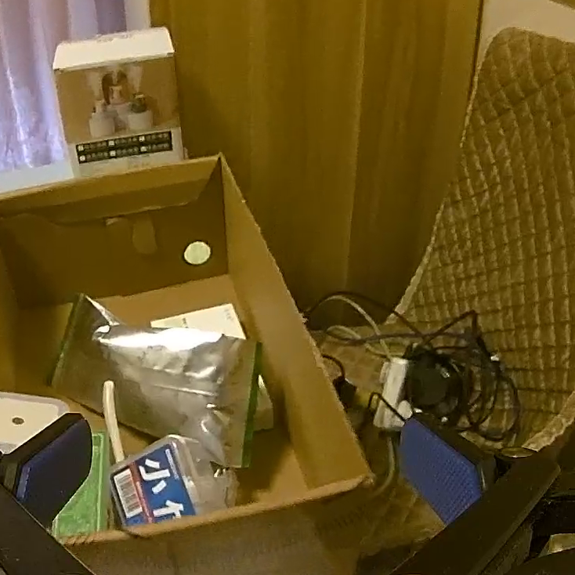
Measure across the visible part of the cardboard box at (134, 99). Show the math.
Actual span: about 12.7 cm
Endpoints: (59, 109), (176, 94)
Apparent span = sqrt((176 - 59)^2 + (109 - 94)^2) = 118 px
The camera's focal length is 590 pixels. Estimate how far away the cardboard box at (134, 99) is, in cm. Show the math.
Distance from the camera = focal length * actual span / apparent span = 590 * 12.7 / 118 = 63.5 cm
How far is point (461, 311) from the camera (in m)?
0.846
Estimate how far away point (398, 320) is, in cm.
98.9
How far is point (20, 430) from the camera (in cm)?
32.3
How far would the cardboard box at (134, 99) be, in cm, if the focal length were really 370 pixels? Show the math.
Distance from the camera = focal length * actual span / apparent span = 370 * 12.7 / 118 = 39.8 cm
